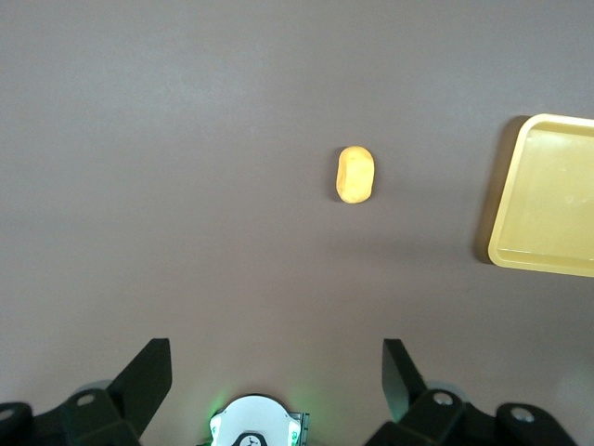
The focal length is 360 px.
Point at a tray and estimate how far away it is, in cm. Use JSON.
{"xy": [547, 196], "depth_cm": 62.2}
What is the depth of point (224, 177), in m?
0.623
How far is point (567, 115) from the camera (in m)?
0.587
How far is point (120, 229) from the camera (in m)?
0.648
